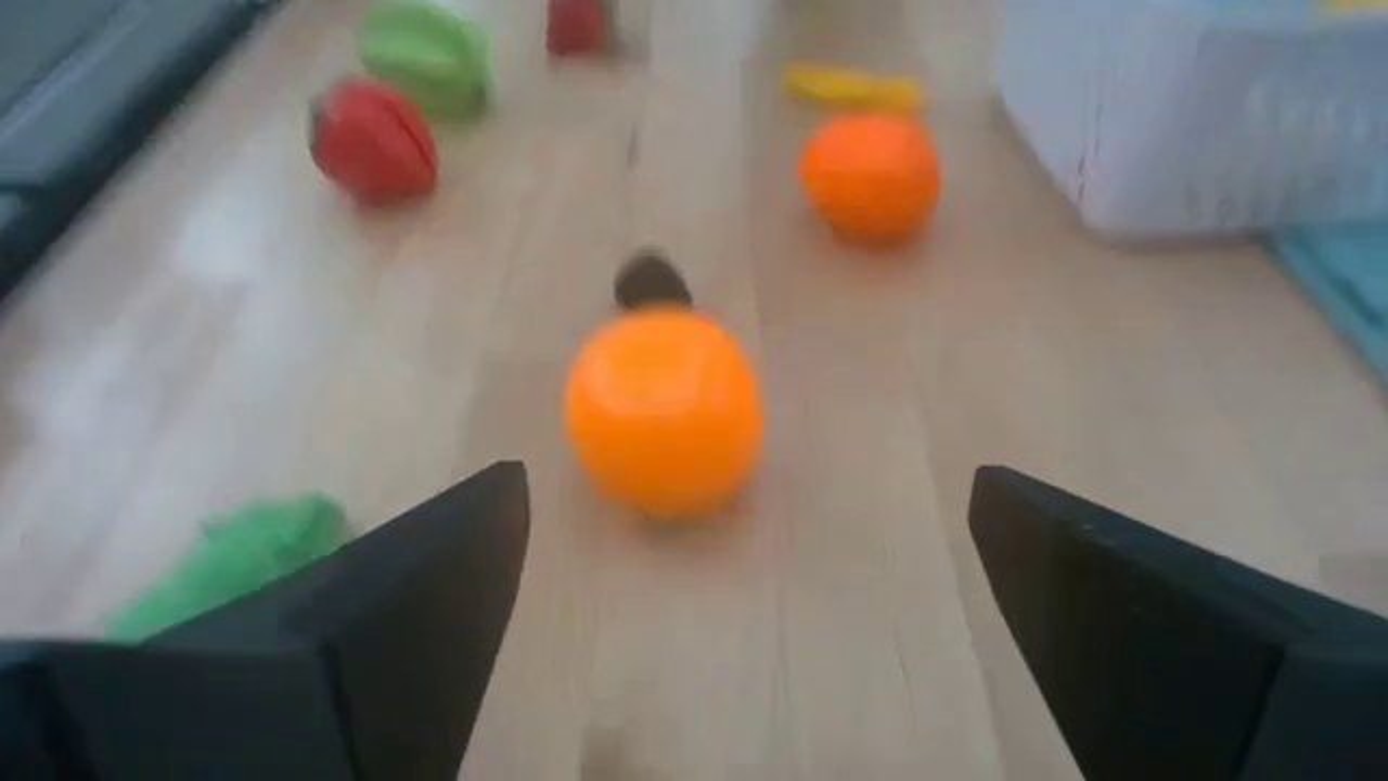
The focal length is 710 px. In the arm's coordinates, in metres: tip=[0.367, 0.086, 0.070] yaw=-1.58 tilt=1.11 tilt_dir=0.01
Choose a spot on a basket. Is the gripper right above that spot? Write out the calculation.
Basket: at (1198, 109)
Where the gripper would land: (754, 689)
Error right in the picture ≈ 0.147 m
Error up in the picture ≈ 0.149 m
Picture right, in the arm's axes = (cos(yaw), sin(yaw)) = (cos(-1.58), sin(-1.58)) = (-0.009, -1.000)
Picture up, in the arm's axes = (-sin(yaw), cos(yaw)) = (1.000, -0.009)
Move = error right × picture right + error up × picture up = 0.147 × (-0.009, -1.000) + 0.149 × (1.000, -0.009) = (0.148, -0.148) m
New position = tip + move = (0.367, 0.086) + (0.148, -0.148) = (0.515, -0.062) m
Length of the move = √(0.148² + (-0.148)²) = 0.209 m
Lined up (within 0.02 m)? 0.209 ≥ 0.02, so no
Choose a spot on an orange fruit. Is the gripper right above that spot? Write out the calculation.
Orange fruit: at (662, 400)
Where the gripper would land: (754, 689)
Error right in the picture ≈ -0.019 m
Error up in the picture ≈ 0.050 m
Picture right, in the arm's axes = (cos(yaw), sin(yaw)) = (cos(-1.58), sin(-1.58)) = (-0.009, -1.000)
Picture up, in the arm's axes = (-sin(yaw), cos(yaw)) = (1.000, -0.009)
Move = error right × picture right + error up × picture up = -0.019 × (-0.009, -1.000) + 0.050 × (1.000, -0.009) = (0.050, 0.019) m
New position = tip + move = (0.367, 0.086) + (0.050, 0.019) = (0.417, 0.105) m
Length of the move = √(0.050² + 0.019²) = 0.053 m
Lined up (within 0.02 m)? 0.053 ≥ 0.02, so no
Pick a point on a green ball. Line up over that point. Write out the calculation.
Green ball: at (421, 44)
Where the gripper would land: (754, 689)
Error right in the picture ≈ -0.134 m
Error up in the picture ≈ 0.268 m
Picture right, in the arm's axes = (cos(yaw), sin(yaw)) = (cos(-1.58), sin(-1.58)) = (-0.009, -1.000)
Picture up, in the arm's axes = (-sin(yaw), cos(yaw)) = (1.000, -0.009)
Move = error right × picture right + error up × picture up = -0.134 × (-0.009, -1.000) + 0.268 × (1.000, -0.009) = (0.269, 0.132) m
New position = tip + move = (0.367, 0.086) + (0.269, 0.132) = (0.636, 0.218) m
Length of the move = √(0.269² + 0.132²) = 0.300 m
Lined up to begin with (within 0.02 m)? 0.300 ≥ 0.02, so no
